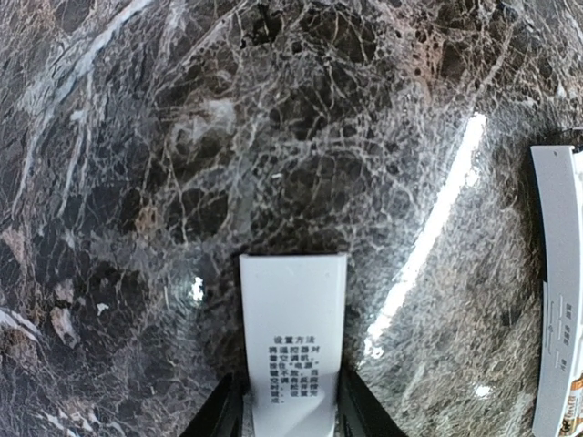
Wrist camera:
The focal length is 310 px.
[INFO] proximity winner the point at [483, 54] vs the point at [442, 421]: The point at [483, 54]
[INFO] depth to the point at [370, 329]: 91 millimetres
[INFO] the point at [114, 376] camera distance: 95 millimetres
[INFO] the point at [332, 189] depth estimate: 84 millimetres
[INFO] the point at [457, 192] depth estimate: 84 millimetres
